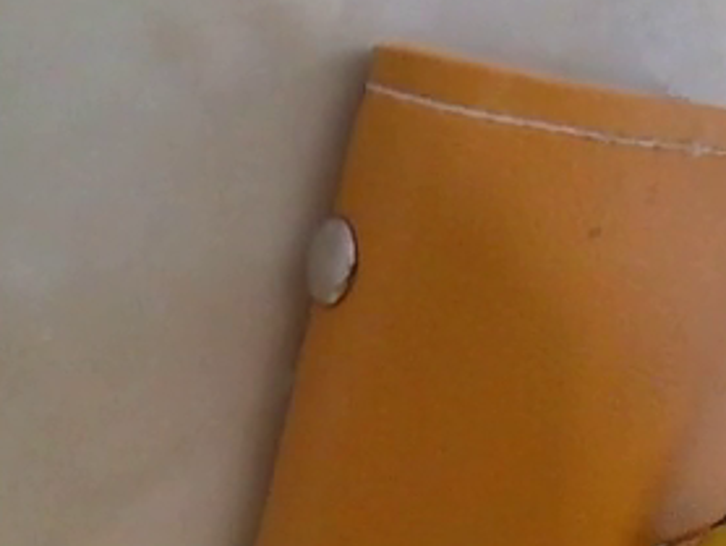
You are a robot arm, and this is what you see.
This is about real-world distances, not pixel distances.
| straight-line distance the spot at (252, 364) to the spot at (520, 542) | 1.2 in |
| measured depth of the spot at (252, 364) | 3.2 in |
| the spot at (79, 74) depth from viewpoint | 2.5 in |
